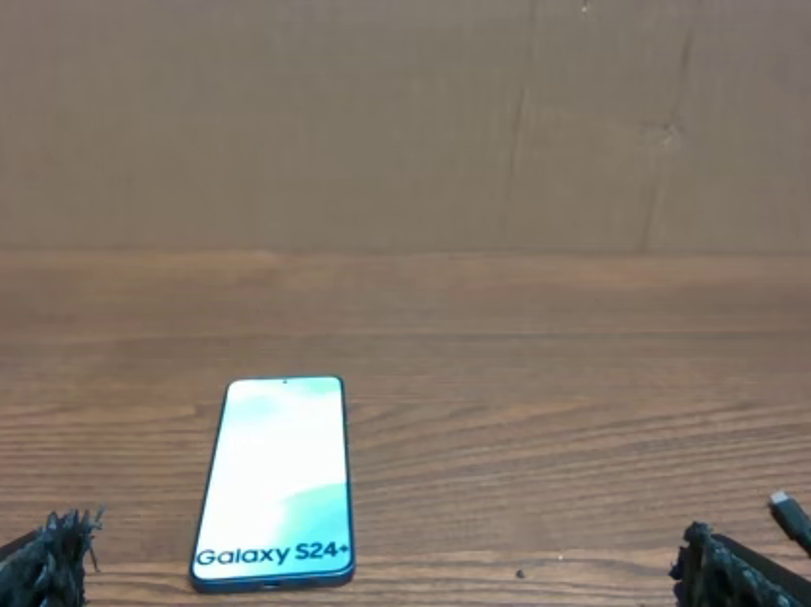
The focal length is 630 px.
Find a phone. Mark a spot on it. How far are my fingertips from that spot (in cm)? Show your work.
Where the fingertips would meet: at (383, 560), depth ≈ 9.5 cm
Phone: at (274, 538), depth ≈ 29.8 cm
Ahead = object depth − fingertip depth = 29.8 − 9.5 = 20.3 cm
Right of the fingertips ≈ -5.4 cm
Down from the fingertips ≈ 6.2 cm
Distance = √(ahead² + right² + down²) = √(20.3² + (-5.4)² + 6.2²) = 21.9 cm
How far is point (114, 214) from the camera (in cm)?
59.4
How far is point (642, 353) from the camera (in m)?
0.47
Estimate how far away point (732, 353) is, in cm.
47.0
